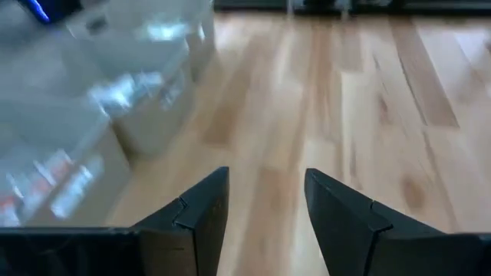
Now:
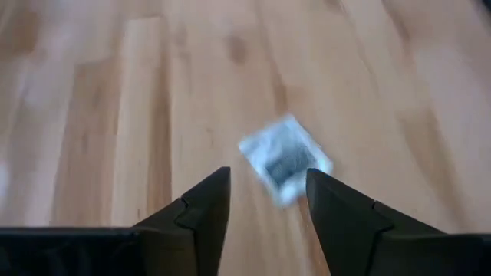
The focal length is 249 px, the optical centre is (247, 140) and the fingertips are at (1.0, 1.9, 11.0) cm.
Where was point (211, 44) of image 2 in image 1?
[383, 182]
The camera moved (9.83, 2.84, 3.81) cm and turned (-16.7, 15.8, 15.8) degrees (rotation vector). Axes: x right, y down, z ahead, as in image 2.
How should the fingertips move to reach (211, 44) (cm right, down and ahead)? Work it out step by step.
In image 1: (383, 182)
Lens distortion: small
With the camera's turn undone = (383, 182) rotated by (16.7, -15.8, -15.8) degrees = (301, 82)
Shift in x = 301 − 211 = 90 px
Pixels from centre = 301 − 247 = 54 px
Depth = (focal length × move right − pixels from centre × move ahead) ÷ shift = (249 × 9.83 − 54 × 3.81) ÷ 90 = (2447.67 − 205.74) ÷ 90 = 2241.93 ÷ 90 = 24.9 cm
Right of the camera = (x − centre x) × depth ÷ focal length = (211 − 247) × 24.9 ÷ 249 = -3.6 cm
Down from the camera = (y − centre y) × depth ÷ focal length = (44 − 140) × 24.9 ÷ 249 = -9.6 cm
From the fingertips = (right, down, depth) − fingertips = (-3.6, -9.6, 24.9) − (1.0, 1.9, 11.0) = (-4.6, -11.5, 13.9) cm
Would closing now pinch that exact spot? no
